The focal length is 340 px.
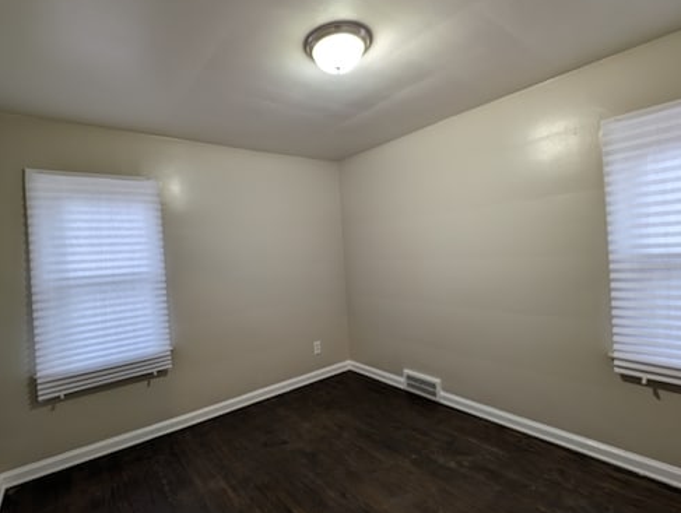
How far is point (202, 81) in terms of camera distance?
195cm

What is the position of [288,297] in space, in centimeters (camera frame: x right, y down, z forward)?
(-56, 42, 354)

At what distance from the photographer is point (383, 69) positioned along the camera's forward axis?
2040 mm

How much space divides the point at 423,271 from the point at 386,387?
123 cm

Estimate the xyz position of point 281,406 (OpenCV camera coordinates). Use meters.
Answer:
(-0.56, 1.37, 3.12)

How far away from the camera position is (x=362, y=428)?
8.95ft

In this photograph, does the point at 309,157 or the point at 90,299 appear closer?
the point at 90,299

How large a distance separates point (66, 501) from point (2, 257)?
5.10 feet

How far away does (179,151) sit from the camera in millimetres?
2806

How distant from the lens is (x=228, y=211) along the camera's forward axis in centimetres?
311

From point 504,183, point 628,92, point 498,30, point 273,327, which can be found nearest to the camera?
point 498,30

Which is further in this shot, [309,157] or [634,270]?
[309,157]

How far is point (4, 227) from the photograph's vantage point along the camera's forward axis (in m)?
2.04

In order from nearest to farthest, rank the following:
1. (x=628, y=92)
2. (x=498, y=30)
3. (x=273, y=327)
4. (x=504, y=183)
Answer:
(x=498, y=30) → (x=628, y=92) → (x=504, y=183) → (x=273, y=327)

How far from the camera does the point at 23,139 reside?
211 cm

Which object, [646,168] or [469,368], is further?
[469,368]

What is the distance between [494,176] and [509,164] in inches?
5.2

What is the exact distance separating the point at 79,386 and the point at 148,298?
2.41 ft

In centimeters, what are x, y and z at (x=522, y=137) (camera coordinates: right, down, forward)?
(127, -85, 253)

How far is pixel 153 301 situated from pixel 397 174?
2.45 meters

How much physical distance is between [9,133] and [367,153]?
2939 mm

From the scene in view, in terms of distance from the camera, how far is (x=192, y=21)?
4.76ft

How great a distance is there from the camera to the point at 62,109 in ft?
6.94
